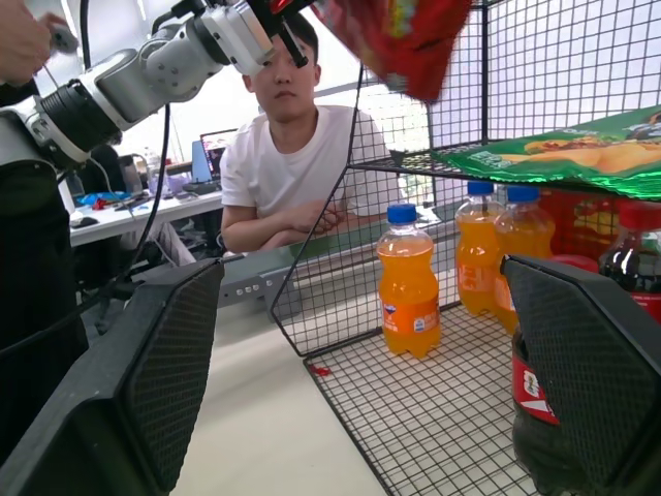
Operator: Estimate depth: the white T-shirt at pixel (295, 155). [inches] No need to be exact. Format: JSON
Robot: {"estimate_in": 40}
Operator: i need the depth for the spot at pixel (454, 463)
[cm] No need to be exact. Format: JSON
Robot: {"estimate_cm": 30}
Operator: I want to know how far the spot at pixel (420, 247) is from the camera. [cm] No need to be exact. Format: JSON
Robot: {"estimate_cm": 39}
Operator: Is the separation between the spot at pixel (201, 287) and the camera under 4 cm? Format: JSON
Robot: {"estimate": false}
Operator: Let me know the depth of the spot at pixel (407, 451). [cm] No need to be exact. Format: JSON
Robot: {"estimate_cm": 32}
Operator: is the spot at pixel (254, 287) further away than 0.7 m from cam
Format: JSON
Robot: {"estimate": false}
